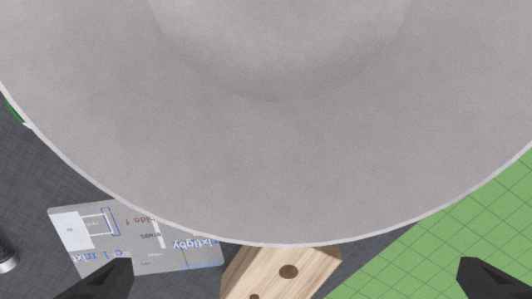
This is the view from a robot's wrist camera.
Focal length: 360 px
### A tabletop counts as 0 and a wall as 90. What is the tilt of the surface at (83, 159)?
roughly 90°

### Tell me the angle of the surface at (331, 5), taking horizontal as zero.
roughly 0°

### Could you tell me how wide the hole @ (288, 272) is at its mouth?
roughly 10 mm

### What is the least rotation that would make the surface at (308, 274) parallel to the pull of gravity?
roughly 90°

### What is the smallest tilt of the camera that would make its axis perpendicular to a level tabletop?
roughly 27°

